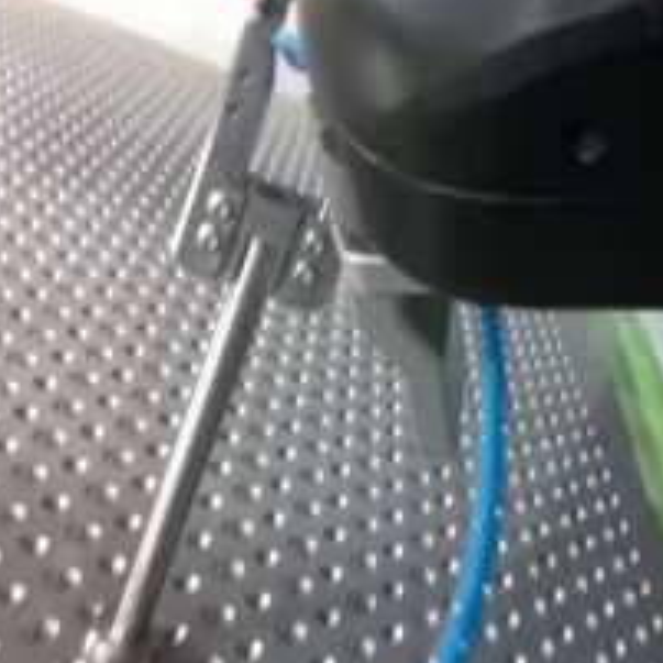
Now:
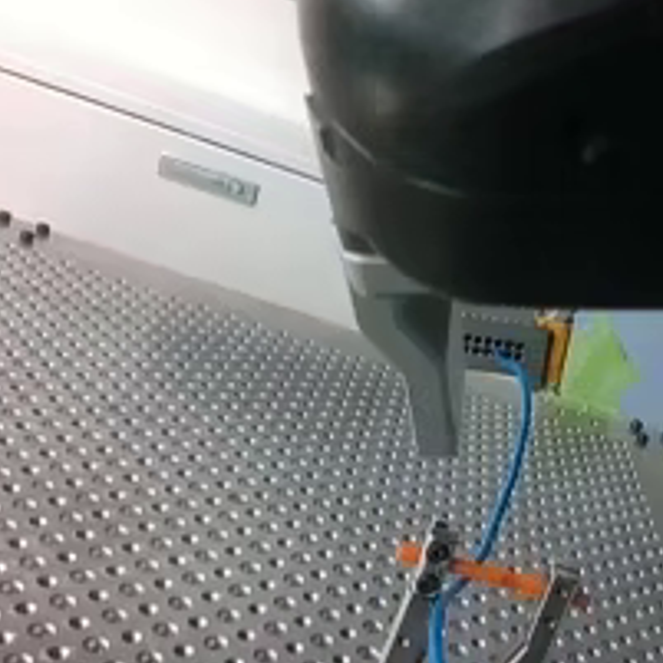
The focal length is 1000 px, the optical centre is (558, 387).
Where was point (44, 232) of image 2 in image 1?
out of view
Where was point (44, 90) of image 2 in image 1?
out of view
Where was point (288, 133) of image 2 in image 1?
out of view
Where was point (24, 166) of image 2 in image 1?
out of view
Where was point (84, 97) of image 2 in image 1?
out of view
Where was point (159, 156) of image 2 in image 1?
out of view
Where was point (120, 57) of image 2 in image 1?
out of view
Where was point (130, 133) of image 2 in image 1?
out of view
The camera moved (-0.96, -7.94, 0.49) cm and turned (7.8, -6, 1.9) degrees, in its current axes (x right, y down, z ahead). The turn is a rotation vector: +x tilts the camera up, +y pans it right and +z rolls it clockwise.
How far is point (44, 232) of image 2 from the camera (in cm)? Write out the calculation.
Same point in image 1: out of view, so can't triangulate
Depth: about 77.7 cm
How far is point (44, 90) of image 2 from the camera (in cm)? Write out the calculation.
Same point in image 1: out of view, so can't triangulate
Depth: about 120.9 cm
